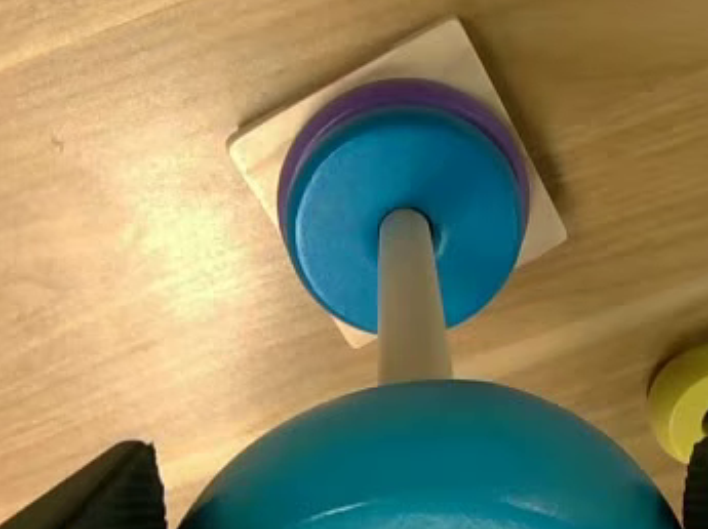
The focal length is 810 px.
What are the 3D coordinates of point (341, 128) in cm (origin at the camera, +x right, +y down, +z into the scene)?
(-0.3, -3.6, 21.3)

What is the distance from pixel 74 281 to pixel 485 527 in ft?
0.807

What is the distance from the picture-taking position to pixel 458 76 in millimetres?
246

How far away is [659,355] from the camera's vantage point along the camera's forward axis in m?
0.302

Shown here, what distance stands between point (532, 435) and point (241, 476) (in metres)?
0.031

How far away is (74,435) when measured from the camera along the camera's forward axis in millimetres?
317

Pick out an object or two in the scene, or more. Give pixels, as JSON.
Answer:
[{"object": "peg", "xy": [407, 296]}, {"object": "light blue ring", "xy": [421, 519]}]

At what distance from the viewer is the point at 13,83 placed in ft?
0.881

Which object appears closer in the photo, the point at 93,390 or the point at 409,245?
the point at 409,245

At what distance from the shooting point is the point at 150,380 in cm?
30.8

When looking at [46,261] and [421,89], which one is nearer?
[421,89]

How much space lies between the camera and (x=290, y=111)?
0.249 m

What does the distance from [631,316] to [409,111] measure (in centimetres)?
13.8

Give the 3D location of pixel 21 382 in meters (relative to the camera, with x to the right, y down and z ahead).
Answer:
(-0.122, 0.043, 0.309)

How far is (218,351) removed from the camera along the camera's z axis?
304 millimetres

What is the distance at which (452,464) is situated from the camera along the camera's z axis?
0.078 m

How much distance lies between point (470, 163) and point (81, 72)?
0.138 meters

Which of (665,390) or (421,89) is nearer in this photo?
(421,89)
